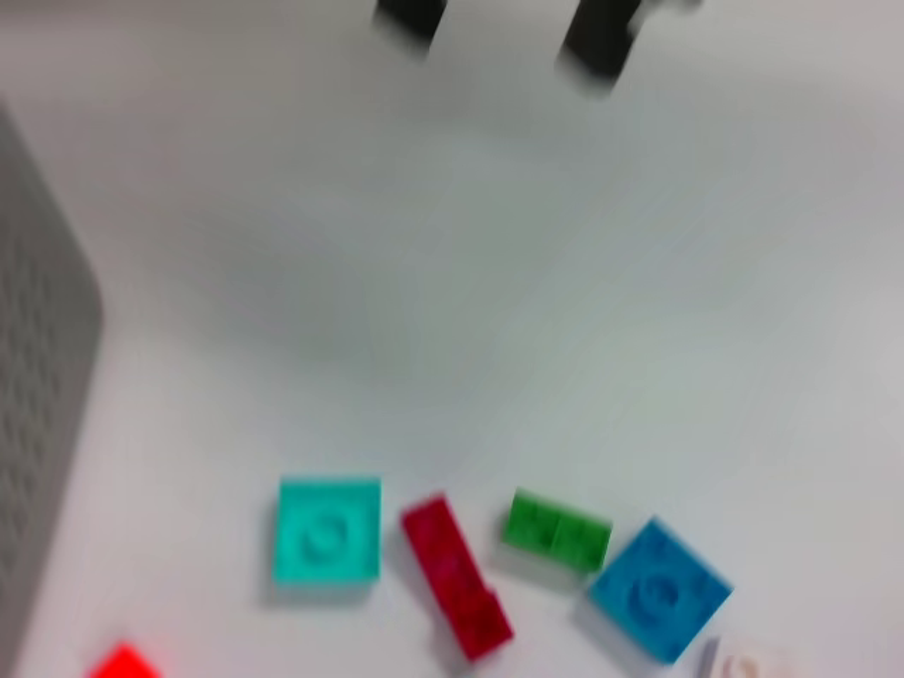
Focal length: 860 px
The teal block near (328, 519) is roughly 31 millimetres across.
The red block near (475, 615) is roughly 15 millimetres across.
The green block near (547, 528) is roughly 16 millimetres across.
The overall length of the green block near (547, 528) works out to 31 millimetres.
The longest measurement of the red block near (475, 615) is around 47 millimetres.
